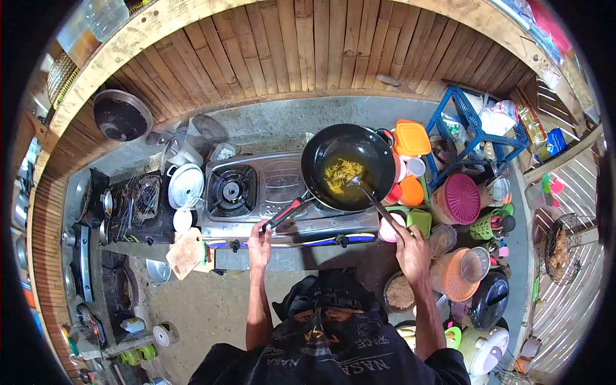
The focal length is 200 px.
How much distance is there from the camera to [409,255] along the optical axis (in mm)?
394

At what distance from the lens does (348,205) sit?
2.215ft

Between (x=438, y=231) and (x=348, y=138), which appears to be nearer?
(x=348, y=138)

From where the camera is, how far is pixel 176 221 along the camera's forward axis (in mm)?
999

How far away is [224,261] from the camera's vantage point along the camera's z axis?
2.565ft

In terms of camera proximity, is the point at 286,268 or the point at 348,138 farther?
the point at 286,268

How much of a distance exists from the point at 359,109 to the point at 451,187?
486 millimetres

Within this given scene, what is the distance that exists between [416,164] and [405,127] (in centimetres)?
16.1

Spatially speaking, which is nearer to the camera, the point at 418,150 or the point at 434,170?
the point at 418,150

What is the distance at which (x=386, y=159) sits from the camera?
0.658 meters

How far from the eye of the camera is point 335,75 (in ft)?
1.844

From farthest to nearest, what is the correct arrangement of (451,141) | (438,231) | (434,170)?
(434,170)
(438,231)
(451,141)

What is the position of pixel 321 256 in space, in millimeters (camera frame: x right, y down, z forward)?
(45, 228, 779)

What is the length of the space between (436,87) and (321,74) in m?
0.455

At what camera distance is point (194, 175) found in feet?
2.599

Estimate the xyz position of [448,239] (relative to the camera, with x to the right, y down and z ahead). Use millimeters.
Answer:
(599, 172, 689)

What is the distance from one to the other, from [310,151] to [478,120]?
0.594 metres

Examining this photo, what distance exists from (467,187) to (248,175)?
90.5cm

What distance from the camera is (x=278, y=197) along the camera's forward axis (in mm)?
725

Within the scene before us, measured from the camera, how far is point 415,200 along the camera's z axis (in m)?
0.743

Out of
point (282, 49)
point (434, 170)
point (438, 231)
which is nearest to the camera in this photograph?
point (282, 49)

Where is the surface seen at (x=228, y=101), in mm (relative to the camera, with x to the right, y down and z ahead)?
(-308, -369, 624)

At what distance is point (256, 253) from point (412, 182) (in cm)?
67.0
